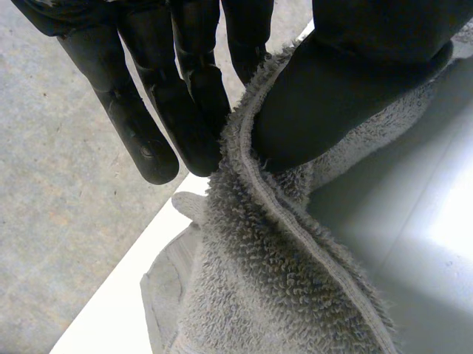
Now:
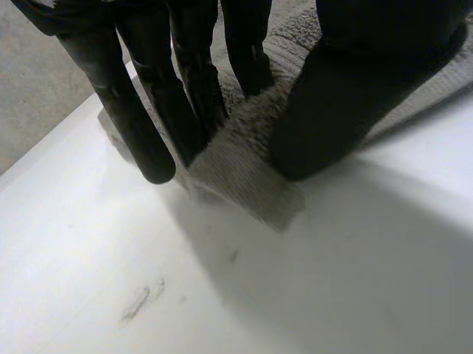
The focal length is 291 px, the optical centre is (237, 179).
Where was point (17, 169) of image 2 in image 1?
[74, 332]
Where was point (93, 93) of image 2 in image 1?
[137, 239]
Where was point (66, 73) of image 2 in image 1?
[112, 228]
